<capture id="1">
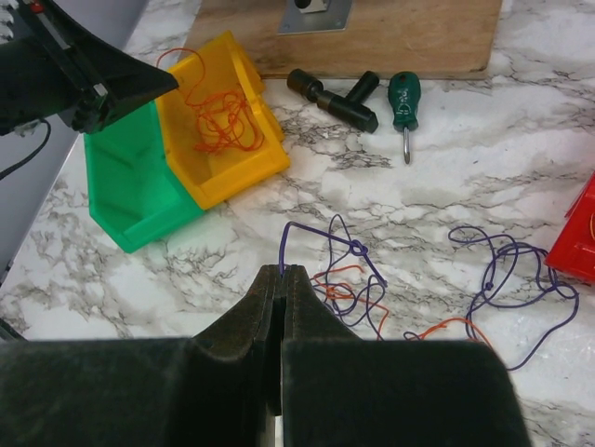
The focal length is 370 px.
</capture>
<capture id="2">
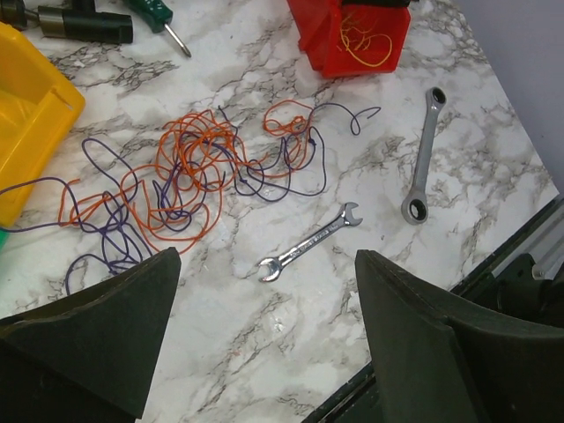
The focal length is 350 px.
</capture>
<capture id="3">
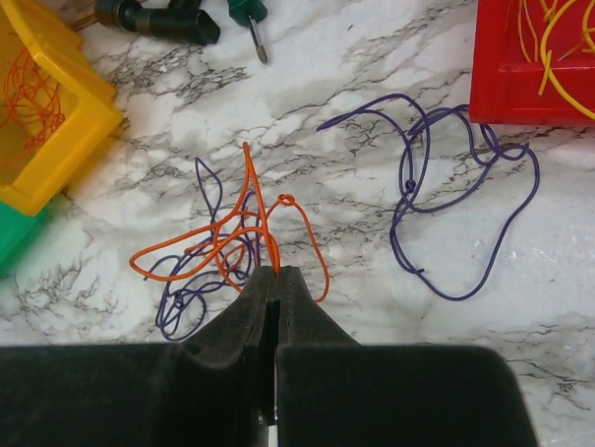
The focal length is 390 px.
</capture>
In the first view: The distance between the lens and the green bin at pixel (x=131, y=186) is 51 centimeters.
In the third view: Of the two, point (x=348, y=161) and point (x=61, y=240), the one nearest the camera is point (x=348, y=161).
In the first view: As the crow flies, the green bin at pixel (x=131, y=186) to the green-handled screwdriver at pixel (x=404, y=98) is 38 centimeters.
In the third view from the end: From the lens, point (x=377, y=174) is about 39 centimeters away.
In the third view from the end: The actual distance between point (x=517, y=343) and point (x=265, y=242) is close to 26 centimeters.
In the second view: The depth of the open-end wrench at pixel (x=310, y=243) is 37 centimeters.
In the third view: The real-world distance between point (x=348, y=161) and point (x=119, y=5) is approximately 25 centimeters.
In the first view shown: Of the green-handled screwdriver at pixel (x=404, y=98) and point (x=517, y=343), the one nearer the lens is point (x=517, y=343).
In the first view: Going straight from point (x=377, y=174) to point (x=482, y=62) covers 15 centimeters.
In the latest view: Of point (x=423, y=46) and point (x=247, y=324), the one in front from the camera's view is point (x=247, y=324).
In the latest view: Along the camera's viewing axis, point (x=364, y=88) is 25 centimeters out.
